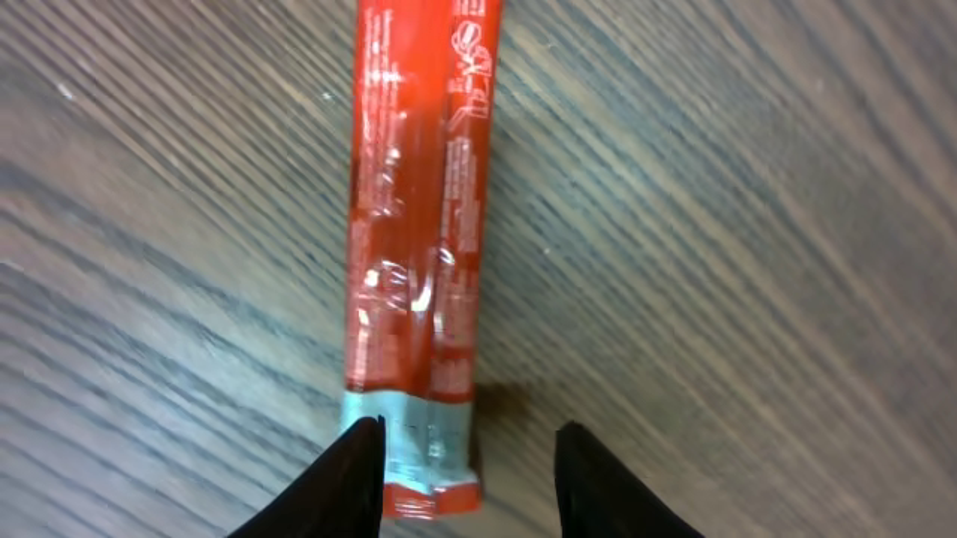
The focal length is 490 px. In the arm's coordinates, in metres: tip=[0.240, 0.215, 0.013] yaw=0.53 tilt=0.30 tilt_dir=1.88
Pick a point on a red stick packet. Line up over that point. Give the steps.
Red stick packet: at (419, 226)
Spot straight below the gripper: (469, 411)
Gap right in the picture ≈ -0.012 m
Gap up in the picture ≈ 0.042 m
Picture right, in the arm's axes = (cos(yaw), sin(yaw)) = (cos(0.53), sin(0.53)) = (0.863, 0.506)
Picture up, in the arm's axes = (-sin(yaw), cos(yaw)) = (-0.506, 0.863)
Move = gap right * picture right + gap up * picture up = -0.012 * (0.863, 0.506) + 0.042 * (-0.506, 0.863) = (-0.032, 0.030) m
Goal = tip + move = (0.240, 0.215) + (-0.032, 0.030) = (0.208, 0.245) m
Length of the move = sqrt((-0.032)^2 + 0.030^2) = 0.044 m
Lined up to begin with (within 0.02 m)? 0.044 >= 0.02, so no
